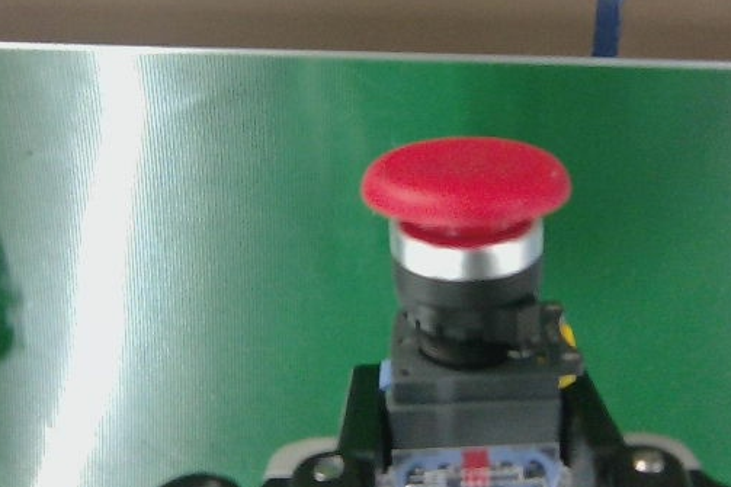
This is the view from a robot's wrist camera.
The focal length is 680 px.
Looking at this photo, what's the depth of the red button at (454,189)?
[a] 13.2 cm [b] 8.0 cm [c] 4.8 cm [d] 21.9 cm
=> [a] 13.2 cm
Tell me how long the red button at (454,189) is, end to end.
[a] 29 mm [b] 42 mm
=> [b] 42 mm
